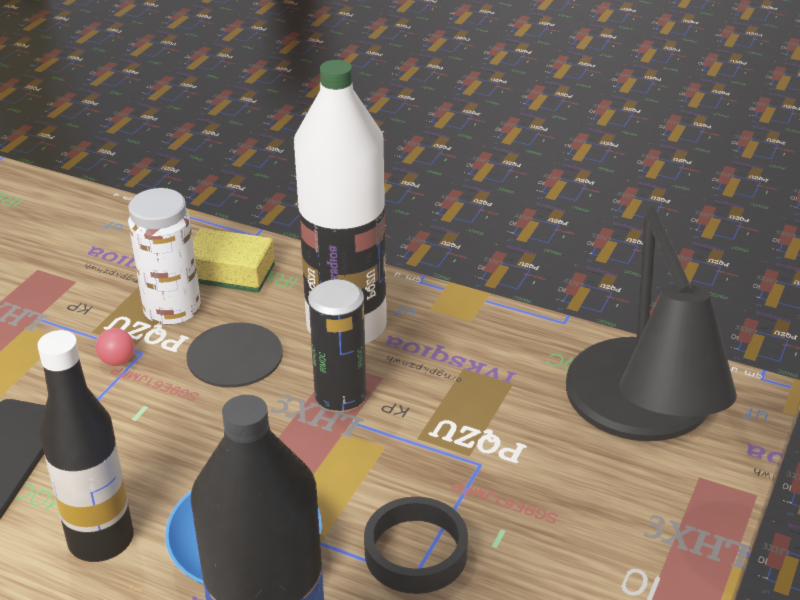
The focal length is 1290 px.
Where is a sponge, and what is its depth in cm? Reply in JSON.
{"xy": [233, 259], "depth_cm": 144.6}
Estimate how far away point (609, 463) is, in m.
1.246
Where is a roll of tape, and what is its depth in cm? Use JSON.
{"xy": [415, 575], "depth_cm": 110.9}
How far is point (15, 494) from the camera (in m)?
1.213
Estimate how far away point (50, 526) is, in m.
1.187
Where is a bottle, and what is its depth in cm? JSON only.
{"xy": [82, 456], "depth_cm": 107.4}
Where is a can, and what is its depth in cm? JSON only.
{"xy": [338, 345], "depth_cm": 124.5}
